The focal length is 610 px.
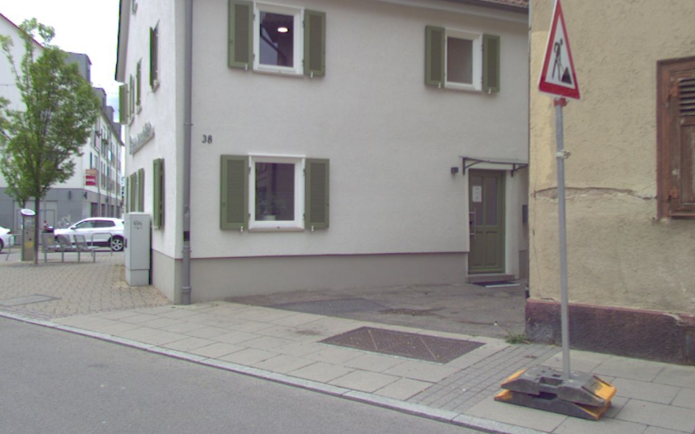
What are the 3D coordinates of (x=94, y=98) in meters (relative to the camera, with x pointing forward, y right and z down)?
(18.87, -7.93, -3.61)

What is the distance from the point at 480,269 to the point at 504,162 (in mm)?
2105

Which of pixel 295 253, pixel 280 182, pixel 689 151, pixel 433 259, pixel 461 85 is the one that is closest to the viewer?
pixel 689 151

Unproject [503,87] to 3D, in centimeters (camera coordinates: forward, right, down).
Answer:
(1209, 308, -249)

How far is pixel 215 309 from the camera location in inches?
381

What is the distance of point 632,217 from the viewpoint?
595 centimetres

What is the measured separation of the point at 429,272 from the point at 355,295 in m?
1.55

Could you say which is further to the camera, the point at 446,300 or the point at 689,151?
the point at 446,300

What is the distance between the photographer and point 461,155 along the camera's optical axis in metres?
11.7

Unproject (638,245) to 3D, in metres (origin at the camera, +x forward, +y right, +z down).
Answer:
(5.95, 2.80, 0.26)

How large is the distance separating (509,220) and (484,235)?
0.64 metres

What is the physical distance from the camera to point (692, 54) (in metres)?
5.58

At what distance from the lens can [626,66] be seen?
234 inches

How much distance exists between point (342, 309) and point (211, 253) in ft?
7.35

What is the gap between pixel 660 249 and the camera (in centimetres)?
581

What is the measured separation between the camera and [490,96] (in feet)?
39.0

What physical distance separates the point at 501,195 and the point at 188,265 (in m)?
6.35

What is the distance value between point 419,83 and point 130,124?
7.87 metres

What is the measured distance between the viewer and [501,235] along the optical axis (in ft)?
40.1

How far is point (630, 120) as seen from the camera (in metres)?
5.94

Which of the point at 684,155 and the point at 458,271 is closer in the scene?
the point at 684,155

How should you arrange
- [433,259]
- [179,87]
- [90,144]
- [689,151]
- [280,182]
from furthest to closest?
[90,144]
[280,182]
[433,259]
[179,87]
[689,151]

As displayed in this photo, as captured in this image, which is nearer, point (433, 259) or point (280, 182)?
point (433, 259)
